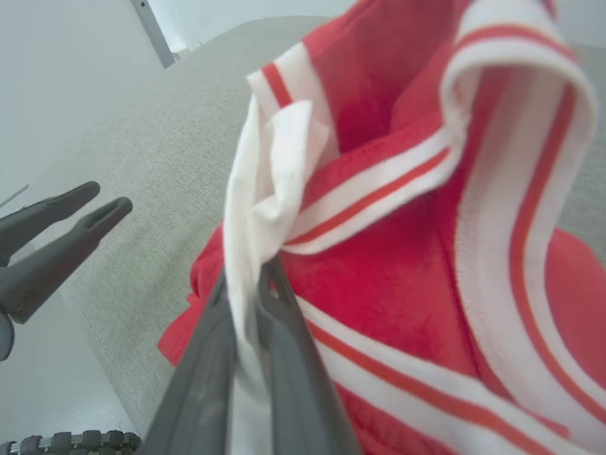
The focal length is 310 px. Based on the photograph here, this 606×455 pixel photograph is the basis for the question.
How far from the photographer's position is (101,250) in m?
0.250

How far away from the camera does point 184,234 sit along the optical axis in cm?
22.9

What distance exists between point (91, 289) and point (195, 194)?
4.56 inches

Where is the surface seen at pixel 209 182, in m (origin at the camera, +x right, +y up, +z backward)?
(-0.078, 0.037, -0.255)

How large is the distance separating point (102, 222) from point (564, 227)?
244 millimetres

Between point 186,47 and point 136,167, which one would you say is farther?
point 186,47

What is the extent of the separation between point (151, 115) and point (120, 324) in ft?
0.878

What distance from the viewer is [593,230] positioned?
165mm

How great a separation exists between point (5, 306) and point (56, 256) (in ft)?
0.106

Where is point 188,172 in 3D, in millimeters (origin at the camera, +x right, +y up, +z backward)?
(-102, 50, -271)

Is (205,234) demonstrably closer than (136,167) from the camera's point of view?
Yes

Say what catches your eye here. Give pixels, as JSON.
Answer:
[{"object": "red jersey", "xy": [394, 284]}]

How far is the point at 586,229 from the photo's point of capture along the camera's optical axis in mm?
167

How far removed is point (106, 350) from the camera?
192mm

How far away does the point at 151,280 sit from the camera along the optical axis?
0.701 feet

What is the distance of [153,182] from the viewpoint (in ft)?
0.914

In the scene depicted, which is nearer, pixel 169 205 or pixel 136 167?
pixel 169 205

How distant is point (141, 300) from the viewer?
0.206 m
